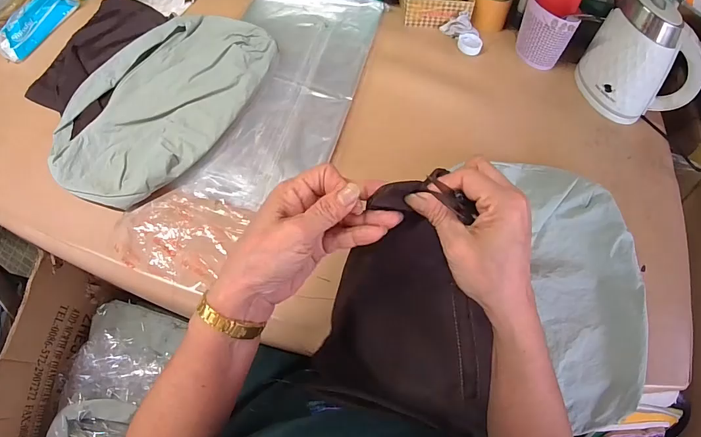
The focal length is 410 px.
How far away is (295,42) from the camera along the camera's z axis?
0.599 meters

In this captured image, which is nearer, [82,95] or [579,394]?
[579,394]

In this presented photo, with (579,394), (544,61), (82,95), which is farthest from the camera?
(544,61)

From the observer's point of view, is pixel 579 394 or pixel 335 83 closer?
pixel 579 394

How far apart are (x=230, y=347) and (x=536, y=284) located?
350mm

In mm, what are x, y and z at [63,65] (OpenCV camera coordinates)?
(-529, -283, 576)

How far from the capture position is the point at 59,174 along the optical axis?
1.524ft

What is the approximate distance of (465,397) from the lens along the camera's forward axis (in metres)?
0.400

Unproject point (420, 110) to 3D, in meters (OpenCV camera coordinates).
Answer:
(0.100, -0.150, 0.548)

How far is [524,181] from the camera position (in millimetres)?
506

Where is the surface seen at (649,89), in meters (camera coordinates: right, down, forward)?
(0.498, -0.194, 0.502)

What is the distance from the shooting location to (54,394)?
65.1cm

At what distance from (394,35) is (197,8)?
367 mm

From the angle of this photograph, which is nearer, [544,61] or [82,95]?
[82,95]

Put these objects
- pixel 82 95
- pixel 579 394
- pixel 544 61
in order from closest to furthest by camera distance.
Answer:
pixel 579 394 → pixel 82 95 → pixel 544 61

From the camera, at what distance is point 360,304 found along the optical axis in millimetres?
399

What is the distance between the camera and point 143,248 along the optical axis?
451 millimetres

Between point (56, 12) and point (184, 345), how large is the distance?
814mm

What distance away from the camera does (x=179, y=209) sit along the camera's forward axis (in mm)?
473

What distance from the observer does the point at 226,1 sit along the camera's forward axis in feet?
2.120

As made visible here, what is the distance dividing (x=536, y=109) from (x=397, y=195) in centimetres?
40.4

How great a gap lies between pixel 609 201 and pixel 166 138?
23.66 inches

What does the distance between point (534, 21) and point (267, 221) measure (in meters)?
0.542
